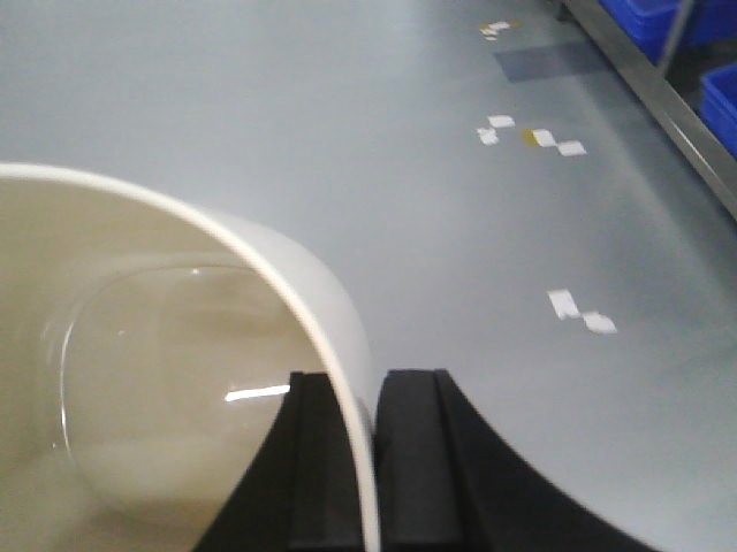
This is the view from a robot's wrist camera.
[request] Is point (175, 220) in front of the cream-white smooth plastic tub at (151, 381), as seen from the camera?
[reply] Yes.
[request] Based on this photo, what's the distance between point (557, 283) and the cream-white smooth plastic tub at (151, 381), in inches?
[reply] About 49.0 inches.
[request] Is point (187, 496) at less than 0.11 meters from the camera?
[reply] No.
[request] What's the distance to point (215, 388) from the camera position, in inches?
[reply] About 7.2 inches.
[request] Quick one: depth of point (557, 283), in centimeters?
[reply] About 131.9 centimeters.
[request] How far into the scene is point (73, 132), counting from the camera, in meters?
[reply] About 1.529 meters.
